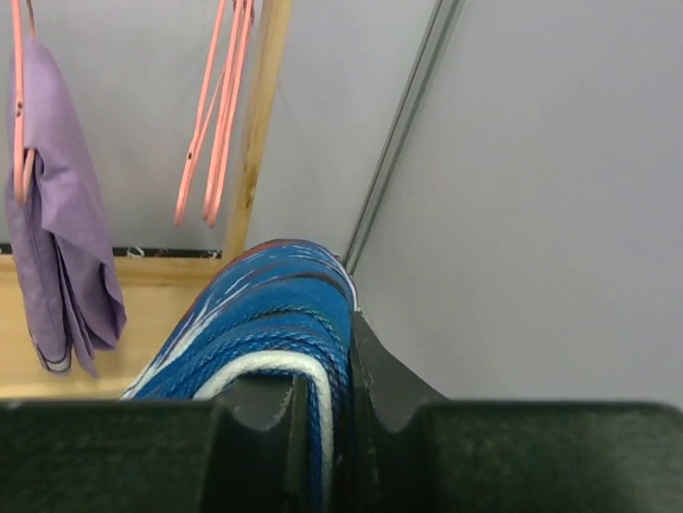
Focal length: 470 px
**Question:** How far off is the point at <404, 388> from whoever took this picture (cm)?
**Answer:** 8.4

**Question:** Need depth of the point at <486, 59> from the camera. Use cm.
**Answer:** 59.8

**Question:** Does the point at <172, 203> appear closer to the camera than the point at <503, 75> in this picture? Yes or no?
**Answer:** no

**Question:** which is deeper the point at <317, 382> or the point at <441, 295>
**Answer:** point at <441, 295>

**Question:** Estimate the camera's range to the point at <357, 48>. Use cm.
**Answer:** 67.2

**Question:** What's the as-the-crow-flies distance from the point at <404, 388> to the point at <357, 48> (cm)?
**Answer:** 67.2

